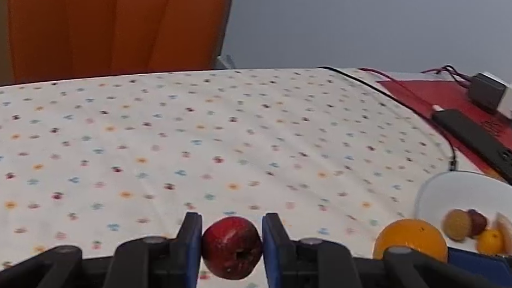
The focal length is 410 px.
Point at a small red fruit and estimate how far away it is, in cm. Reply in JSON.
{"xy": [232, 247], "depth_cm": 13.2}
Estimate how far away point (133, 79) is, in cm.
45.8
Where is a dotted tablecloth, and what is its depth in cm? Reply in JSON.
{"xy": [75, 155], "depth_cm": 32.8}
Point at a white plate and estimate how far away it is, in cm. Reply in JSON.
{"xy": [506, 192], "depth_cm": 34.3}
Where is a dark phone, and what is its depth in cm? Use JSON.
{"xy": [482, 139], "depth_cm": 50.0}
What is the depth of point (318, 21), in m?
1.432
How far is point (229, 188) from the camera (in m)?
0.335
